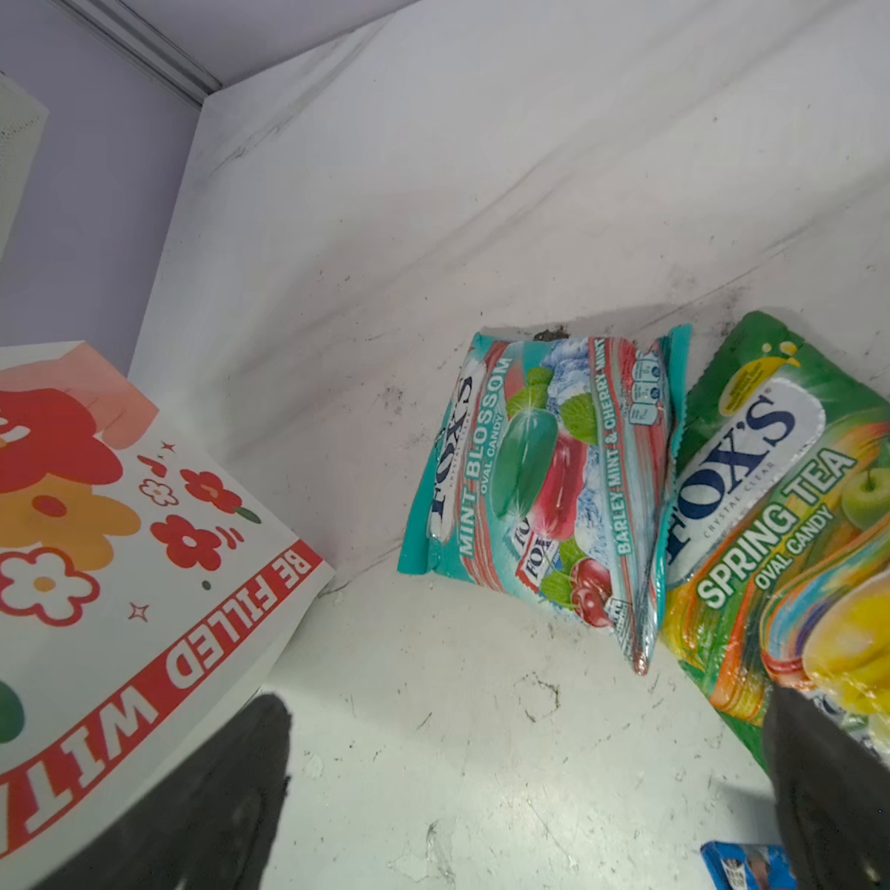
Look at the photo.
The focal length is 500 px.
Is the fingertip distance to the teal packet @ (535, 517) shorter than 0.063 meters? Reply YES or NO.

NO

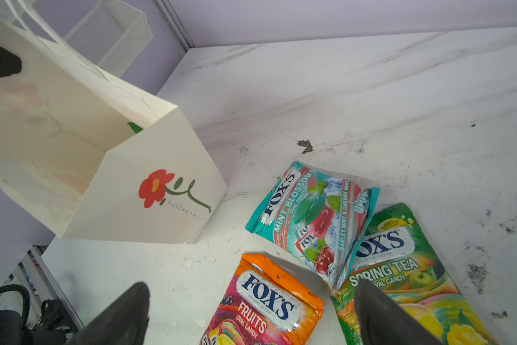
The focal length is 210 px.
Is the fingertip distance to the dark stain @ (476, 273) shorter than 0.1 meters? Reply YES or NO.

NO

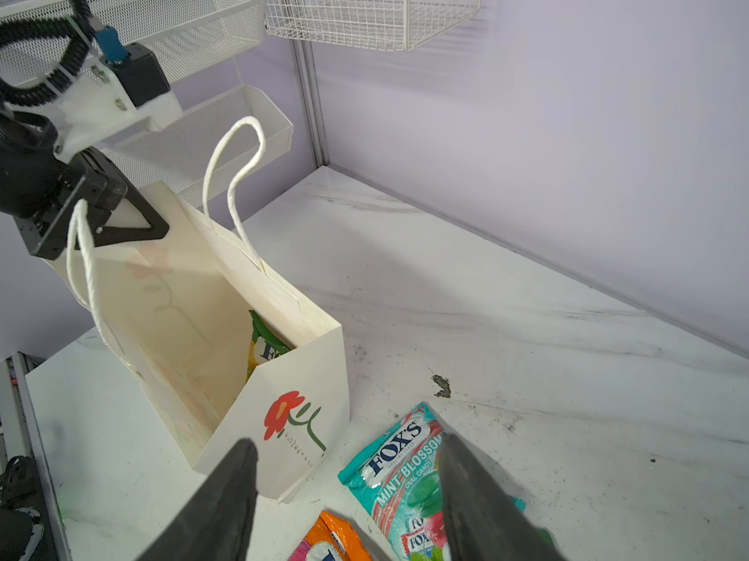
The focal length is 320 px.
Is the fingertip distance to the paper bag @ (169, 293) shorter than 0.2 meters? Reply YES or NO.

NO

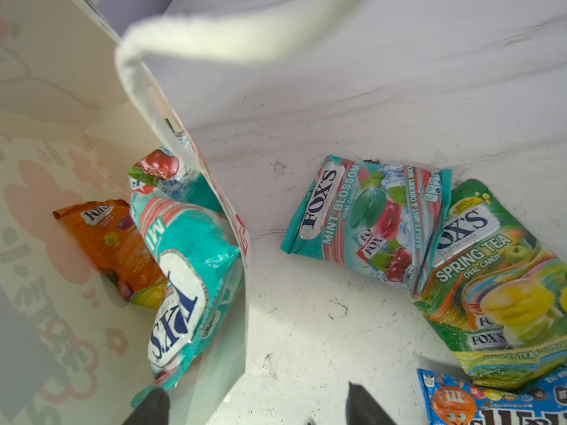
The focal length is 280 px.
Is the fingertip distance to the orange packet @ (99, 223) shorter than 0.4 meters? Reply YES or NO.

YES

